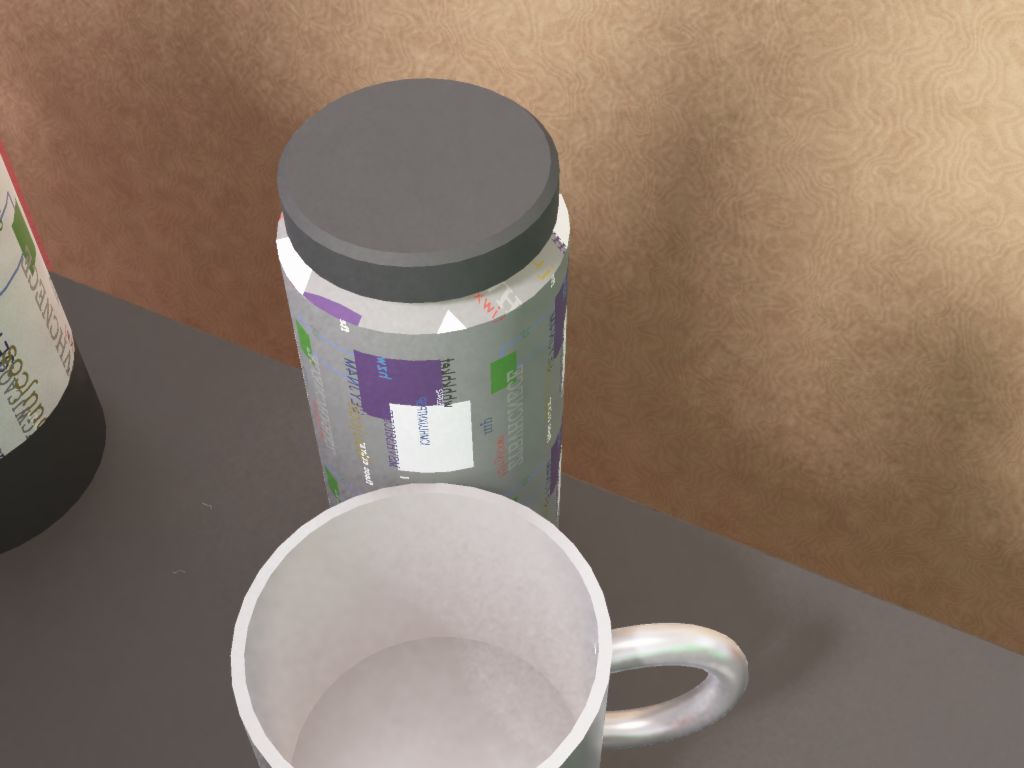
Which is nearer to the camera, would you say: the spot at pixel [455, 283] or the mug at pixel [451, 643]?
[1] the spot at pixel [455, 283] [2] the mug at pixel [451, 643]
[1]
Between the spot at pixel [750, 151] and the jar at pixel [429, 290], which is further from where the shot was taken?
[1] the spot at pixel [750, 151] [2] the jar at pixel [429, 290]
[1]
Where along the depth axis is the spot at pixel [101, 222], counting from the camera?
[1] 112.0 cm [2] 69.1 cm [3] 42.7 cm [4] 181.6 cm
[1]
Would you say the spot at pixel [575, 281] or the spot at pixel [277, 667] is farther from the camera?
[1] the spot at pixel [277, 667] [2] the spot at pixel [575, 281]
[2]
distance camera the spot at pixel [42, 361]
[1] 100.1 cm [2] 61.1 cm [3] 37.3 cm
[3]
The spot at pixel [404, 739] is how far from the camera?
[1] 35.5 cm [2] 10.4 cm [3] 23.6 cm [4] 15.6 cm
[1]
